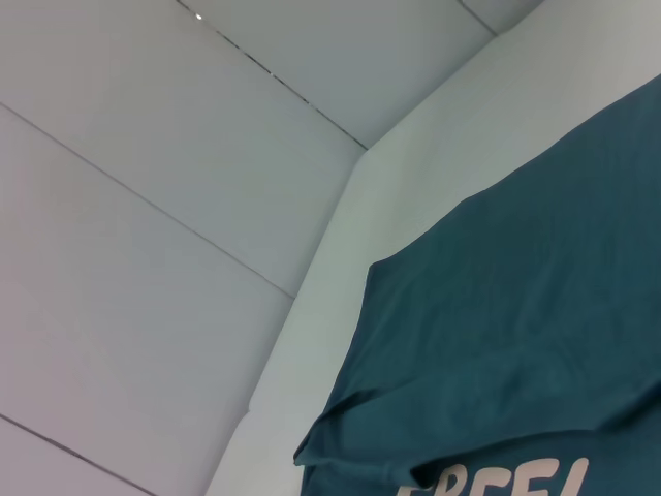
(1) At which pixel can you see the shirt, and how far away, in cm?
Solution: (x=516, y=341), 48.9 cm
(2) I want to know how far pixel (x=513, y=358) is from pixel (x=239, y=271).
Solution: Roughly 63.0 cm.
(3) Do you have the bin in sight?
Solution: no
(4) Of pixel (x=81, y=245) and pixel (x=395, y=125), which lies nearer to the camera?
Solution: Pixel (x=81, y=245) is nearer the lens.
